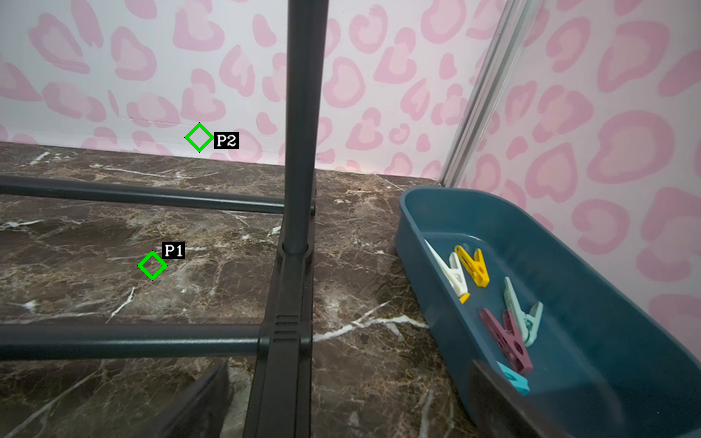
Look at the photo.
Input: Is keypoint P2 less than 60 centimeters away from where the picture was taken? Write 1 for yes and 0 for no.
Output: 1
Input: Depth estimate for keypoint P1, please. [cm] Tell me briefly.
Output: The depth is 23.3 centimeters.
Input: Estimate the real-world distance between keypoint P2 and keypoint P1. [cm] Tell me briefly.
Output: My estimate is 27.0 centimeters.
